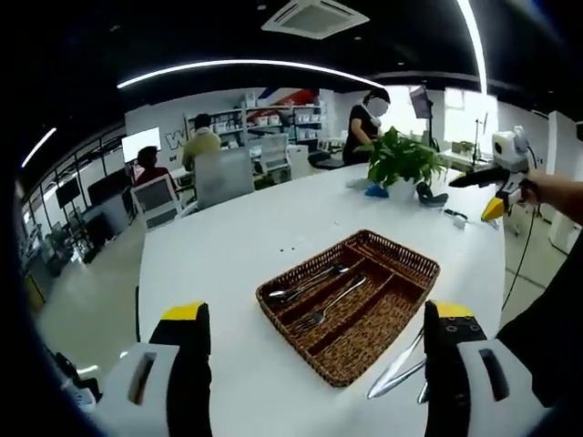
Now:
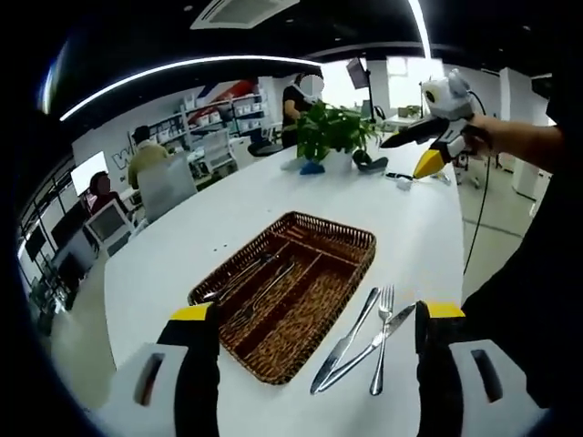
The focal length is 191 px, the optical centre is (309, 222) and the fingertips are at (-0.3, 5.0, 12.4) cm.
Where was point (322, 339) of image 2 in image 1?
[384, 350]
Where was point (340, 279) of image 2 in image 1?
[405, 299]
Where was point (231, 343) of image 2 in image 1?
[304, 343]
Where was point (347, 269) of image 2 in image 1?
[415, 291]
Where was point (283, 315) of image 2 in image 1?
[353, 324]
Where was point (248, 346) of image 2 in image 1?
[317, 348]
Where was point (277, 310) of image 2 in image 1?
[351, 319]
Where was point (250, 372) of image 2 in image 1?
[317, 373]
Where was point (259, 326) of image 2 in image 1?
[333, 331]
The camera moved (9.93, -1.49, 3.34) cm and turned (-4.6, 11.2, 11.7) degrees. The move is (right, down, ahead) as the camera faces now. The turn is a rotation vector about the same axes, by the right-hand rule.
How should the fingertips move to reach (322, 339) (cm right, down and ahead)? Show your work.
In image 1: (384, 350)
Lens distortion: too large to triangulate
Estimated depth ≈ 26.8 cm
Right of the camera ≈ 2.0 cm
Down from the camera ≈ 18.9 cm
From the fingertips = (right, down, depth) − fingertips = (2.0, 18.9, 26.8) − (-0.3, 5.0, 12.4) = (2.3, 13.9, 14.4) cm
Between the fingers? no
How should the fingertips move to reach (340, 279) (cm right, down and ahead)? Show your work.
In image 1: (405, 299)
Lens distortion: too large to triangulate
Estimated depth ≈ 36.7 cm
Right of the camera ≈ 6.1 cm
Down from the camera ≈ 11.3 cm
From the fingertips = (right, down, depth) − fingertips = (6.1, 11.3, 36.7) − (-0.3, 5.0, 12.4) = (6.4, 6.3, 24.3) cm
Between the fingers? no
